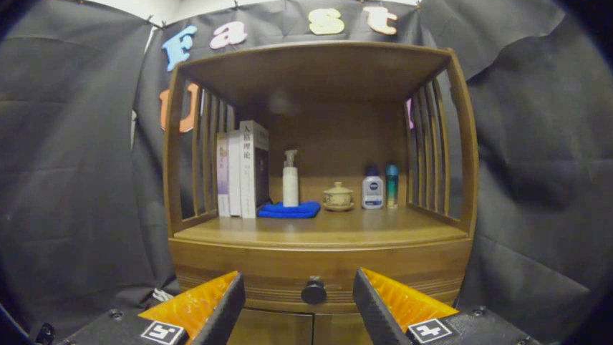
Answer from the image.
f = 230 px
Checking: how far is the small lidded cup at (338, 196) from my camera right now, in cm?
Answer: Looks like 60.1 centimetres.
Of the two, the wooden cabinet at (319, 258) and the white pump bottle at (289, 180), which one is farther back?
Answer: The farther one is the white pump bottle.
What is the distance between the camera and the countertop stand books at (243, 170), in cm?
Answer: 54.3 centimetres, roughly.
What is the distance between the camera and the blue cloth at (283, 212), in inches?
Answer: 21.5 inches from the camera.
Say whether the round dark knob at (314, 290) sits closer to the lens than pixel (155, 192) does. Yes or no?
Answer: yes
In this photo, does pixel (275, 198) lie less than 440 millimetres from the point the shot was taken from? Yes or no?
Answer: no
